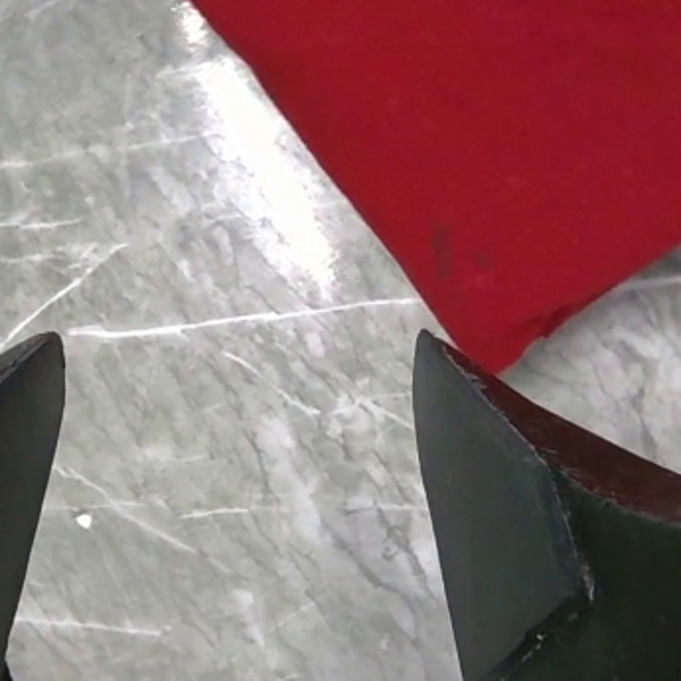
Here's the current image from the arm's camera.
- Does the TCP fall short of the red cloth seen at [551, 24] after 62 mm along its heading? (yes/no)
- yes
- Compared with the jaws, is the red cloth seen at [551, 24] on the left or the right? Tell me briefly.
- It's right for the red cloth seen at [551, 24].
